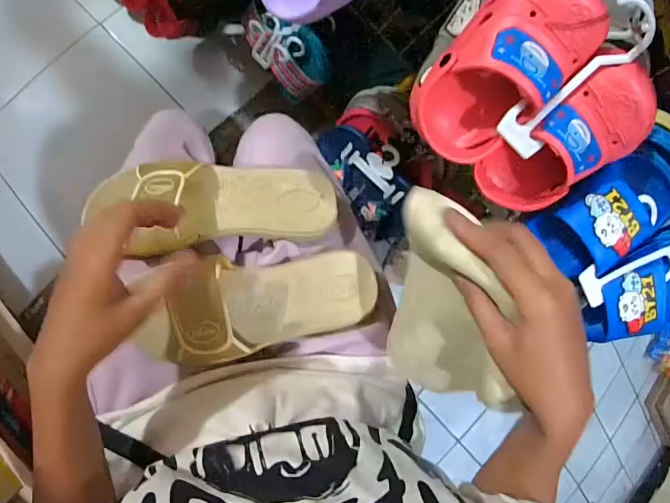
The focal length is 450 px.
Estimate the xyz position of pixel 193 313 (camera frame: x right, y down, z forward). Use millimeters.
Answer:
(-116, 52, 355)

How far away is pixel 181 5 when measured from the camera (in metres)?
0.652

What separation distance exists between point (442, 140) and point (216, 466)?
0.982 feet

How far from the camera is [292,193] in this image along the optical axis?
1.423 feet

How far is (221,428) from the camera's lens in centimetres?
34.4

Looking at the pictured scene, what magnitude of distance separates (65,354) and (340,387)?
253mm

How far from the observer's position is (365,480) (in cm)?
25.2

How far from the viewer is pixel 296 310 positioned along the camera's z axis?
412 millimetres

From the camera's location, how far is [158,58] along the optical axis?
2.980 ft

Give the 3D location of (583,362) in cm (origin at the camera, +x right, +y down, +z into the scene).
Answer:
(16.2, 6.9, 25.2)

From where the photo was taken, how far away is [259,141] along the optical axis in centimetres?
48.4

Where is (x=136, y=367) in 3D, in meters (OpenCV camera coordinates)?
(-0.181, 0.108, 0.376)

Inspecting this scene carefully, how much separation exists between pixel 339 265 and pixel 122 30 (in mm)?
855

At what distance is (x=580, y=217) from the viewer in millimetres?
359

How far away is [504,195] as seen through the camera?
1.253ft

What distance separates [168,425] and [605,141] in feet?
1.445

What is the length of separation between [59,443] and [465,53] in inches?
15.61
